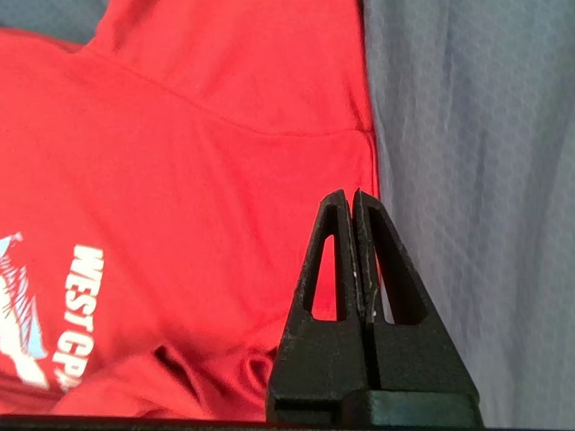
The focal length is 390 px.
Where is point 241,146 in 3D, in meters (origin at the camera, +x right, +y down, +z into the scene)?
(-0.027, -0.042, 0.237)

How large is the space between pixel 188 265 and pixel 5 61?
0.194 m

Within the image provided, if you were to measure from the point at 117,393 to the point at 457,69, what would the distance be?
0.941ft

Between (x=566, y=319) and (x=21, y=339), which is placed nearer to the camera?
(x=566, y=319)

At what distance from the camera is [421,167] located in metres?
0.220

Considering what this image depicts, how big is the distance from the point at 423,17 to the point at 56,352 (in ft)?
1.109

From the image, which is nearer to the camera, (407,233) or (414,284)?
(414,284)

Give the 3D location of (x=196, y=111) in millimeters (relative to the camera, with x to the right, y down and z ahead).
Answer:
(-55, -64, 243)

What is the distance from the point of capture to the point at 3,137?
0.294m

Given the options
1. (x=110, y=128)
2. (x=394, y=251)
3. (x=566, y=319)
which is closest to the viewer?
(x=394, y=251)

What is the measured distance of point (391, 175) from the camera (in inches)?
8.31

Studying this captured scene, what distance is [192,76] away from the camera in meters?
0.242

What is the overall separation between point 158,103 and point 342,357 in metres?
0.221

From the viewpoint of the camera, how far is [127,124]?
25.9 centimetres

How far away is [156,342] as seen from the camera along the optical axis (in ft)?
0.893

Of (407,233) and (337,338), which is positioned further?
(407,233)

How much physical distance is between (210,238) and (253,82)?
0.099 m

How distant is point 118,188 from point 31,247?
0.089 m

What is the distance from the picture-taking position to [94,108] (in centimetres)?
26.5

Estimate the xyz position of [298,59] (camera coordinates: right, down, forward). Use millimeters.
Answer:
(7, -91, 227)

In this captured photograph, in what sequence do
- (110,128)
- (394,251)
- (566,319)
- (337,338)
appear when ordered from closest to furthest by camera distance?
(337,338)
(394,251)
(566,319)
(110,128)

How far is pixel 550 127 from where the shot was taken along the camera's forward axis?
194 mm

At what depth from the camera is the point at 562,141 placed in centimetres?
20.1
